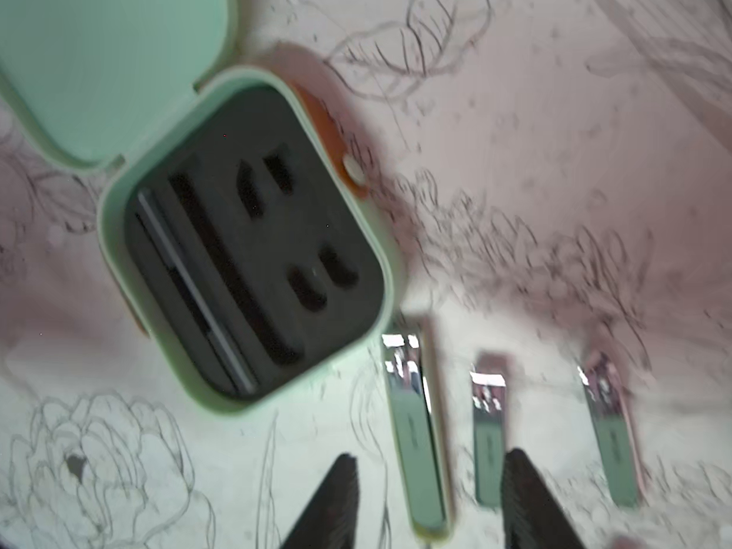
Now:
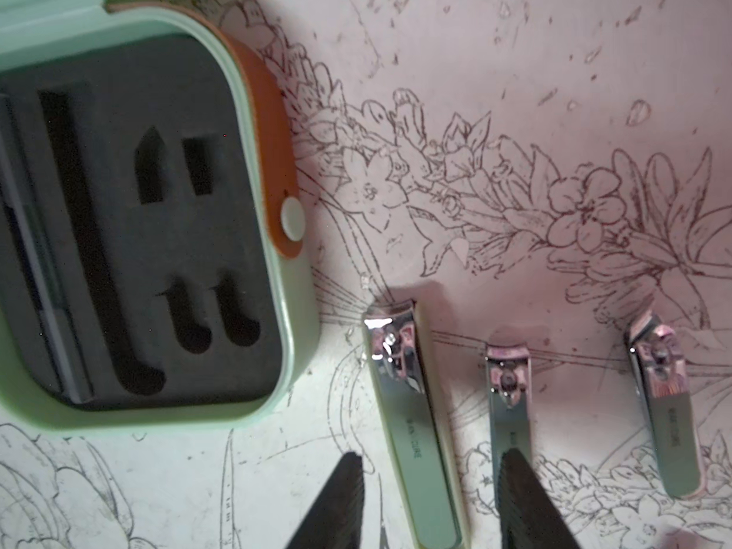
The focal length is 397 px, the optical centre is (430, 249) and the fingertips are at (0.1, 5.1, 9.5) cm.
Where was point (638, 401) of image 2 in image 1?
[593, 423]
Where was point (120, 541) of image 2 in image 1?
[183, 494]
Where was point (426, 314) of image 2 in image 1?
[430, 338]
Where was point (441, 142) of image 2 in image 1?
[448, 209]
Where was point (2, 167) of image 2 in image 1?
[161, 239]
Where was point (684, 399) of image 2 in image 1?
[627, 426]
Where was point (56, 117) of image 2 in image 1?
[183, 191]
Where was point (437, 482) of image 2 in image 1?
[429, 471]
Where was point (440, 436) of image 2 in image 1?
[434, 434]
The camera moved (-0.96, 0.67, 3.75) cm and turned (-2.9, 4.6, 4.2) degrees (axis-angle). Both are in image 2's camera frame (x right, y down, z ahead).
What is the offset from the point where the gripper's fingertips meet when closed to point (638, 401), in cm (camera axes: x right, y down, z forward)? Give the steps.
In image 1: (593, 423)
Lens distortion: small
Without the rotation = (593, 423) rotated by (2.9, -4.6, -4.2) degrees = (565, 384)
Parallax in x = 565 - 638 = -73 px
Pixels from centre = 565 - 430 = 135 px
Depth = (focal length * move right - pixels from centre * move ahead) / parallax = (397 * (-0.96) - 135 * 3.75) / (-73) = (-381.12 - 506.25) / (-73) = -887.37 / (-73) = 12.2 cm
Right of the camera: about 6.4 cm
Down from the camera: about 4.4 cm
Offset = (right, down, depth) - fingertips = (6.4, 4.4, 12.2) - (0.1, 5.1, 9.5) = (6.3, -0.7, 2.7) cm
Between the fingers? no
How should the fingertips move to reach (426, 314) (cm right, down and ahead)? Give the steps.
In image 1: (430, 338)
Lens distortion: small
Without the rotation = (430, 338) rotated by (2.9, -4.6, -4.2) degrees = (404, 318)
Parallax in x = 404 - 426 = -22 px
Pixels from centre = 404 - 430 = -26 px
Depth = (focal length * move right - pixels from centre * move ahead) / parallax = (397 * (-0.96) - (-26) * 3.75) / (-22) = (-381.12 - (-97.5)) / (-22) = -283.62 / (-22) = 12.9 cm
Right of the camera = (x - centre x) * depth / focal length = (426 - 430) * 12.9 / 397 = -0.1 cm
Down from the camera = (y - centre y) * depth / focal length = (314 - 249) * 12.9 / 397 = 2.1 cm
Offset = (right, down, depth) - fingertips = (-0.1, 2.1, 12.9) - (0.1, 5.1, 9.5) = (-0.2, -3.0, 3.4) cm
Between the fingers? no
